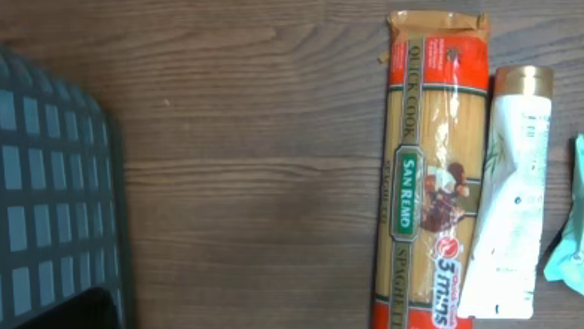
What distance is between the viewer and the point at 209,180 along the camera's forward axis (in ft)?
1.533

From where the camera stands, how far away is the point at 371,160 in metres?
0.436

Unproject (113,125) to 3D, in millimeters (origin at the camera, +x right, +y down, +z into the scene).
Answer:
(-163, -37, 480)

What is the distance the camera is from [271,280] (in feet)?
1.482

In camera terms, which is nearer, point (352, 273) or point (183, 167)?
point (352, 273)

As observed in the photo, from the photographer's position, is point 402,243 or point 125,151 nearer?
point 402,243

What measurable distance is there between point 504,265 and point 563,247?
0.173ft

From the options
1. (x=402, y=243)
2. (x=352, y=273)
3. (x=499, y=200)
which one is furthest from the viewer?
(x=352, y=273)

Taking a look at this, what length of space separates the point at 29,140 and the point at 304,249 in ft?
0.751

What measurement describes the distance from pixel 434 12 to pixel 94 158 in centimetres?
31.8

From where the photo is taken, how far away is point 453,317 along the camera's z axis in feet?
1.245

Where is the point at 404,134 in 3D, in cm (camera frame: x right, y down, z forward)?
(9.6, -2.5, 40.5)

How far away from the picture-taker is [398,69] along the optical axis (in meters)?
0.414

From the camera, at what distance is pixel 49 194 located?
0.364 meters

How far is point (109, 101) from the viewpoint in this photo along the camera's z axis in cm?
49.1

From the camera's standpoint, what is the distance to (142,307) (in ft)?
1.564

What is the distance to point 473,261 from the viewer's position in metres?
0.379

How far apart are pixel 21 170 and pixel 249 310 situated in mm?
220

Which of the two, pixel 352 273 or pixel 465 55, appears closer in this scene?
pixel 465 55

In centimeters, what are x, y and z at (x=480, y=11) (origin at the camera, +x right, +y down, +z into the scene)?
(17.3, -14.2, 42.1)

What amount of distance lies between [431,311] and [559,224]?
14.1 cm

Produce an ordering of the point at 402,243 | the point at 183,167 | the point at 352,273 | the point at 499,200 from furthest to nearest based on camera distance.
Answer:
the point at 183,167 → the point at 352,273 → the point at 402,243 → the point at 499,200

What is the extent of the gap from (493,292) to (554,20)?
0.250 metres
